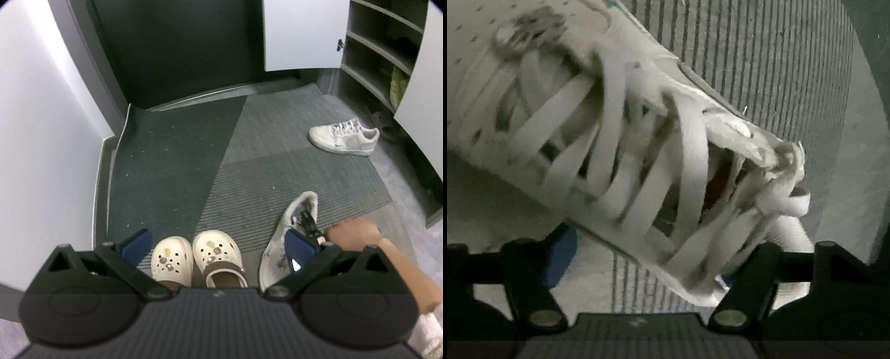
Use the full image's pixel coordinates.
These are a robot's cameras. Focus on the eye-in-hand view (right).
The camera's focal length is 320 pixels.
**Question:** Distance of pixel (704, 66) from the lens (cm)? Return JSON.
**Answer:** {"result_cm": 20.9}

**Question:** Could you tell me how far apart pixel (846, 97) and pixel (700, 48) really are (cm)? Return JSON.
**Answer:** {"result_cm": 23.5}

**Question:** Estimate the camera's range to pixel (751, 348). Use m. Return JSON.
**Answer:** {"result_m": 0.052}

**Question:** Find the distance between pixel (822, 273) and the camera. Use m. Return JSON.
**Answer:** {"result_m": 0.075}

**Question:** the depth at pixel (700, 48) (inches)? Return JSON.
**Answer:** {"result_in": 8.0}

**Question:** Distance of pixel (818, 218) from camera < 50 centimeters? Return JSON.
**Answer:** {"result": true}

